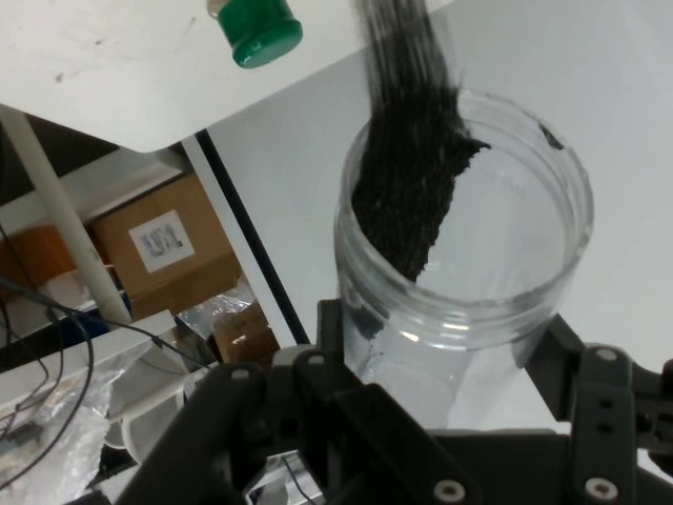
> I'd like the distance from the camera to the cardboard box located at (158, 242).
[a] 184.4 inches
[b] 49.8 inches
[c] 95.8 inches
b
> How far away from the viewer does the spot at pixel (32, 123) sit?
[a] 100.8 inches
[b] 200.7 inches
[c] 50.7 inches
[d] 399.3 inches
c
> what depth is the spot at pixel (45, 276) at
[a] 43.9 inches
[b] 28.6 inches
a
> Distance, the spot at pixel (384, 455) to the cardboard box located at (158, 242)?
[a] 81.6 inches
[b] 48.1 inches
b
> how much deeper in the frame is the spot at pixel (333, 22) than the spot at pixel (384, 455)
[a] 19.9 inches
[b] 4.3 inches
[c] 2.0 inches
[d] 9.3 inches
a
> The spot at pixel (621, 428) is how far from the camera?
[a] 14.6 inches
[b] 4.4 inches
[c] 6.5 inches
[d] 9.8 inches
b
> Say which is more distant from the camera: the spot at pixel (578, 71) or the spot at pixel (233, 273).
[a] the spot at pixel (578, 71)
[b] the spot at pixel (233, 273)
b
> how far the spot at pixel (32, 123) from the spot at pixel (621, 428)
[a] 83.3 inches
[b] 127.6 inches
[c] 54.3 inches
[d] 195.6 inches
c
